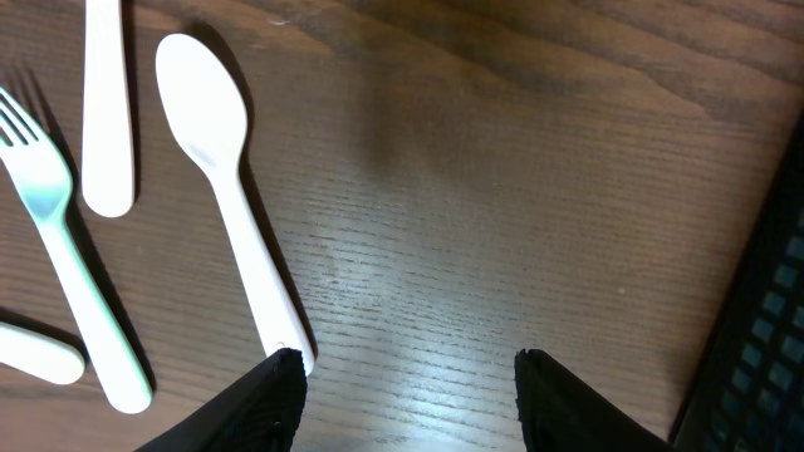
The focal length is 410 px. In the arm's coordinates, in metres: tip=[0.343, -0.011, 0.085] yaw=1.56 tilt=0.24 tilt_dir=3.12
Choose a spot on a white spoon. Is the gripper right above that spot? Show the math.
White spoon: pixel (34, 353)
Spot straight below the gripper: (402, 254)
Offset right in the image ≈ -0.181 m
Offset up in the image ≈ -0.053 m
Image right, in the arm's axes = (cos(yaw), sin(yaw)) = (cos(1.56), sin(1.56)) = (0.011, 1.000)
Image up, in the arm's axes = (-sin(yaw), cos(yaw)) = (-1.000, 0.011)
Move = offset right × image right + offset up × image up = -0.181 × (0.011, 1.000) + (-0.053) × (-1.000, 0.011) = (0.051, -0.182) m
Goal = tip + move = (0.343, -0.011) + (0.051, -0.182) = (0.394, -0.193) m
Distance to move = √(0.051² + (-0.182)²) = 0.189 m
Lined up (within 0.02 m)? 0.189 ≥ 0.02, so no
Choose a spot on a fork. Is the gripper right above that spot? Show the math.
Fork: pixel (32, 157)
Spot straight below the gripper: (402, 254)
Offset right in the image ≈ -0.162 m
Offset up in the image ≈ 0.043 m
Image right, in the arm's axes = (cos(yaw), sin(yaw)) = (cos(1.56), sin(1.56)) = (0.011, 1.000)
Image up, in the arm's axes = (-sin(yaw), cos(yaw)) = (-1.000, 0.011)
Move = offset right × image right + offset up × image up = -0.162 × (0.011, 1.000) + 0.043 × (-1.000, 0.011) = (-0.045, -0.162) m
Goal = tip + move = (0.343, -0.011) + (-0.045, -0.162) = (0.298, -0.173) m
Distance to move = √((-0.045)² + (-0.162)²) = 0.168 m
Lined up (within 0.02 m)? 0.168 ≥ 0.02, so no
